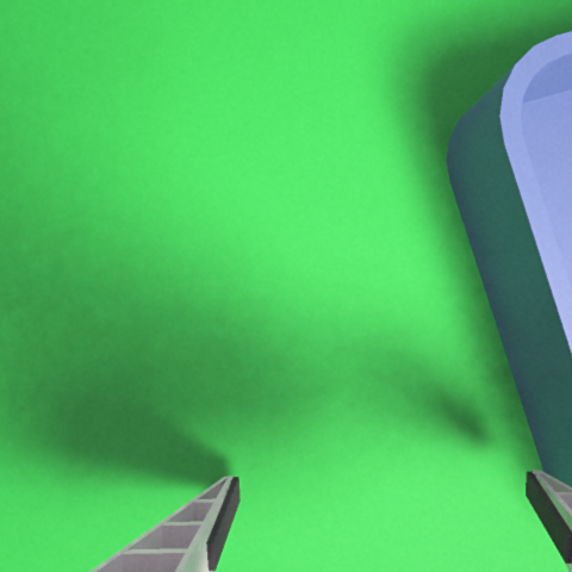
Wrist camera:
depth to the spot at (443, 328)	20 centimetres
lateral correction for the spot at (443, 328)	right
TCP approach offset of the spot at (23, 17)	3 centimetres
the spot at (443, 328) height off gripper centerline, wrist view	5 centimetres up
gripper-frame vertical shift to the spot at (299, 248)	8 centimetres up
